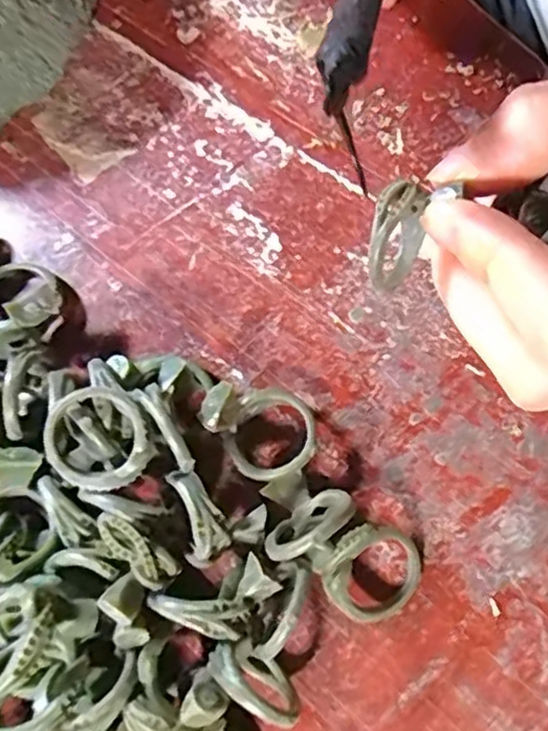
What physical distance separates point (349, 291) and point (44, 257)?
8.8cm

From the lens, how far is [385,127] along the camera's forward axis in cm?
19.2

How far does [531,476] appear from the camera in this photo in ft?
0.551

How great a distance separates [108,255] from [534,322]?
127mm

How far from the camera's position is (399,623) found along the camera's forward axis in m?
0.167

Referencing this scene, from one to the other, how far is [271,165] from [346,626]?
12.8 centimetres

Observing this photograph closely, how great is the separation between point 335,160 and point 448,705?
0.147 meters

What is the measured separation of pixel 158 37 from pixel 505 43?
0.107 metres

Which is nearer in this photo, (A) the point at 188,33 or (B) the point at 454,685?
(B) the point at 454,685

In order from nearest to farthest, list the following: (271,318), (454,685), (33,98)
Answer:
1. (454,685)
2. (271,318)
3. (33,98)

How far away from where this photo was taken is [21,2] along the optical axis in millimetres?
188

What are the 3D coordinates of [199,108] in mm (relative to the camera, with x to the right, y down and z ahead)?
(-22, -78, 203)

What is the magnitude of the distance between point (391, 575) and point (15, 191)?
15.3 centimetres

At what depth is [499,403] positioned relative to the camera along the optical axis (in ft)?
0.565

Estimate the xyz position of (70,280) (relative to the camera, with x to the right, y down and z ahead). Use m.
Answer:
(-0.057, -0.025, 0.199)

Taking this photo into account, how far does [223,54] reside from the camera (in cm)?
20.5

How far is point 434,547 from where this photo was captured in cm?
16.9

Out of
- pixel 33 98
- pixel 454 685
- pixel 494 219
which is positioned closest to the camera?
pixel 494 219

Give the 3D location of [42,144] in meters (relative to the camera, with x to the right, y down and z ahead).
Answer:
(-0.068, -0.067, 0.209)

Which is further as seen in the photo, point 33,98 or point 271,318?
point 33,98

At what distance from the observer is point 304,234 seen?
190mm

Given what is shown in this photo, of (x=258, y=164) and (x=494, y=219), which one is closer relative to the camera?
(x=494, y=219)

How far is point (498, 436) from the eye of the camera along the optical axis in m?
0.171
